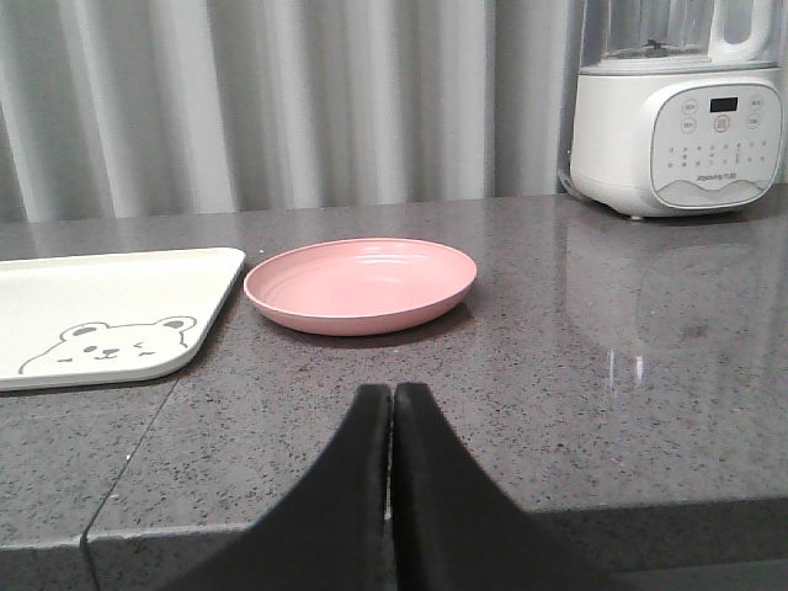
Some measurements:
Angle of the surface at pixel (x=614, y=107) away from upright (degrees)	1°
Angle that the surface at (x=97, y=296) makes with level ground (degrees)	2°
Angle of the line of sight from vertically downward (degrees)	68°
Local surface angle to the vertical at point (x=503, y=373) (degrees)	90°
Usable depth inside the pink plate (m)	0.022 m
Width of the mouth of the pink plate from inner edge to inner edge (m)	0.184 m
